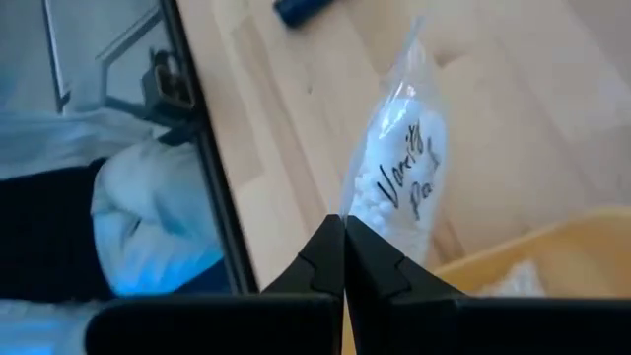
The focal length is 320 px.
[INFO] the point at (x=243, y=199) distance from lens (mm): 338
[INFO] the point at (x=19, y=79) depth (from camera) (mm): 2418
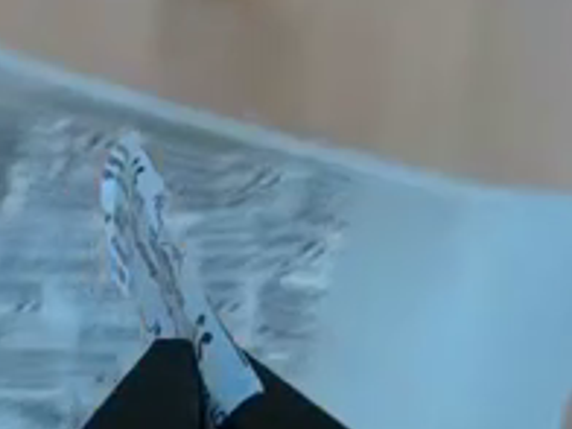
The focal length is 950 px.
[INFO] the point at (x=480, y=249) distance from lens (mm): 298
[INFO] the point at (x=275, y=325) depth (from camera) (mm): 276
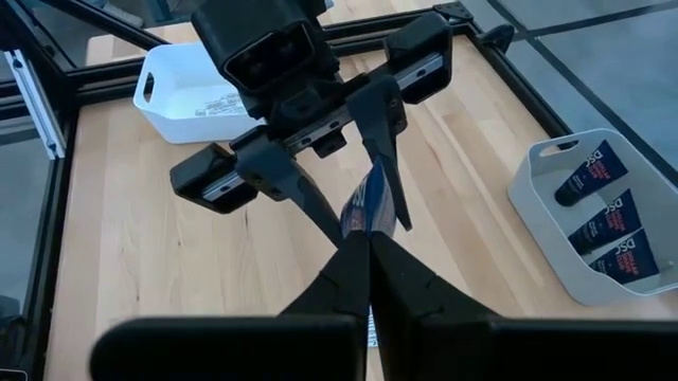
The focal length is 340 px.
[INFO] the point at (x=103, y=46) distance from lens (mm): 645
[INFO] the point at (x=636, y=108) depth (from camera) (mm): 1739
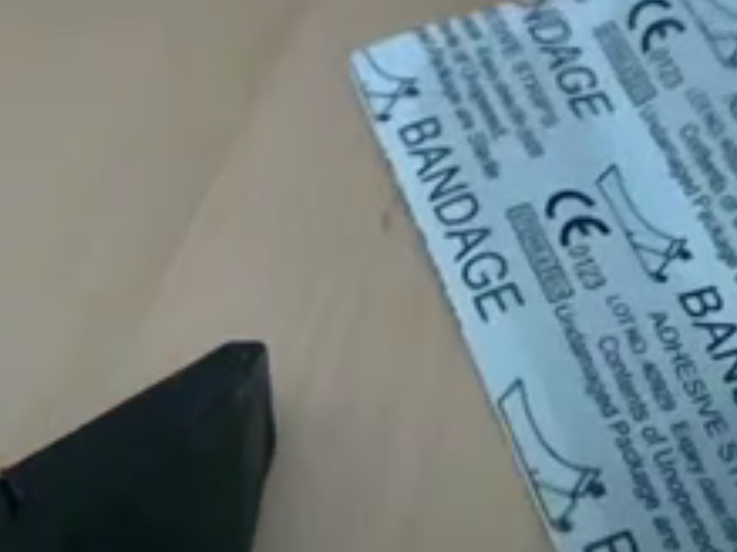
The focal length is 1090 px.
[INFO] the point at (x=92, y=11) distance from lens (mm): 115
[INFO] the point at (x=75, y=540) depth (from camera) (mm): 68
